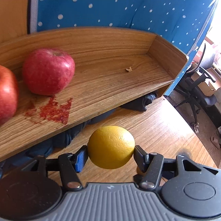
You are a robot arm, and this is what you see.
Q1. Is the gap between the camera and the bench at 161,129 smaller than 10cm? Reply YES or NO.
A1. NO

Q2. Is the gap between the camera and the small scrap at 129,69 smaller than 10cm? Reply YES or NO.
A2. NO

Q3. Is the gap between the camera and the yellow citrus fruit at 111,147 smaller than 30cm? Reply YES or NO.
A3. YES

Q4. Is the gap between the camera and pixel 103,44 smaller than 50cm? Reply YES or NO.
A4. YES

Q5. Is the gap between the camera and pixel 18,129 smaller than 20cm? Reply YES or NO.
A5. YES

